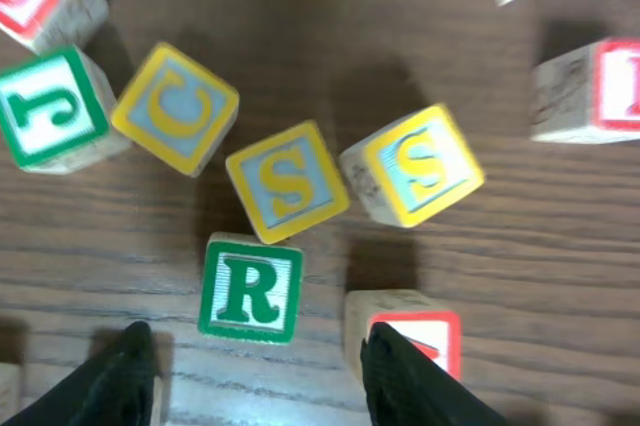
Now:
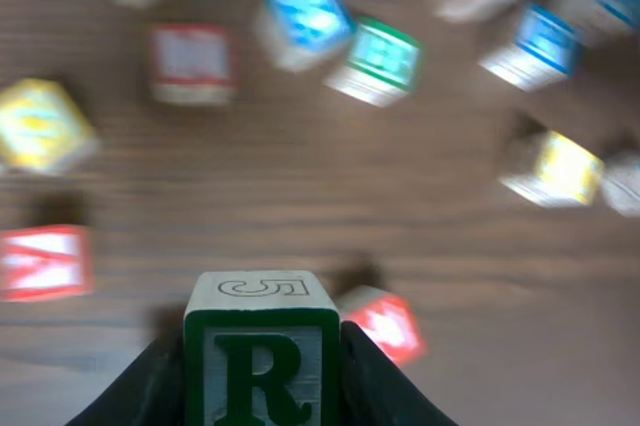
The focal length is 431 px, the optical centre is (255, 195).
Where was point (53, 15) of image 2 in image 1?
[409, 8]
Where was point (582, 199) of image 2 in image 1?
out of view
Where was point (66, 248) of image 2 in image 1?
[447, 342]
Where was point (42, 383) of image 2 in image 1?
out of view
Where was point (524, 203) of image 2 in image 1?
out of view
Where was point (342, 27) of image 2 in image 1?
out of view
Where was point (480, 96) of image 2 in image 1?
out of view
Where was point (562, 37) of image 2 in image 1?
out of view
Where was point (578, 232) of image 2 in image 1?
out of view
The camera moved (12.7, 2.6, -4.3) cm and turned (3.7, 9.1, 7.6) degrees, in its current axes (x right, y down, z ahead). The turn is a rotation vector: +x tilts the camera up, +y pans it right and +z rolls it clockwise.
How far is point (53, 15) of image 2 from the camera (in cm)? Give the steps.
In image 1: (409, 8)
Lens distortion: small
Without the rotation = (409, 8) rotated by (-3.7, -9.1, -7.6) degrees = (310, 33)
Disparity in x = 310 - 53 = 257 px
Pixels from centre = 310 - 255 = 55 px
Depth = (focal length * move right - pixels from centre * move ahead) / disparity = (431 * 12.7 - 55 * (-4.3)) / 257 = (5473.7 - (-236.5)) / 257 = 5710.2 / 257 = 22.2 cm
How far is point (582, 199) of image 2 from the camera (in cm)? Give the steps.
In image 1: out of view, so can't triangulate
Depth ≈ 28.2 cm
